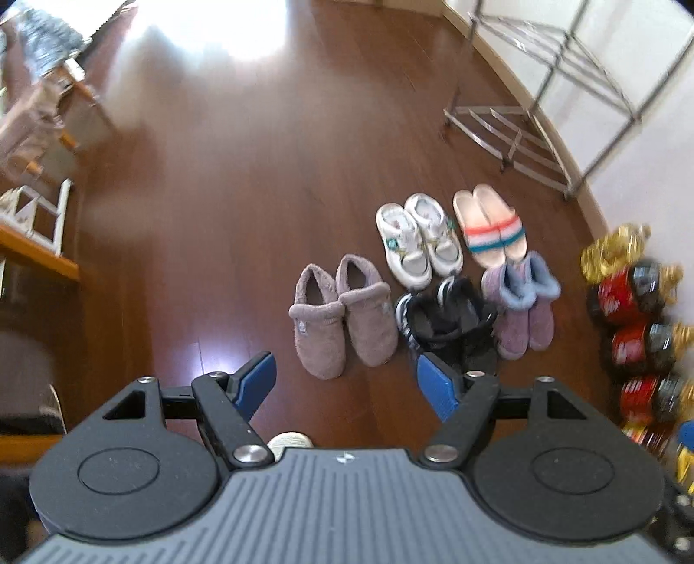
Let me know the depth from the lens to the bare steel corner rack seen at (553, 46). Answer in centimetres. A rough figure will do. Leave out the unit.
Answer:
68
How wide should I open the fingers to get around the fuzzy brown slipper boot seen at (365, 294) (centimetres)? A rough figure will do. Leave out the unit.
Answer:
11
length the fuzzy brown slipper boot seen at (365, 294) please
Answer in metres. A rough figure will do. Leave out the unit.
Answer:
0.27
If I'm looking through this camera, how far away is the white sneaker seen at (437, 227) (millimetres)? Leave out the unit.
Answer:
804
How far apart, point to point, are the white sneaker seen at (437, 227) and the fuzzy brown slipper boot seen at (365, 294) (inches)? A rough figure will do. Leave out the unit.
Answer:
10
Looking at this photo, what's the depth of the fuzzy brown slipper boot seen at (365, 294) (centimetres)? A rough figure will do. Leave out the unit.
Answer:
73
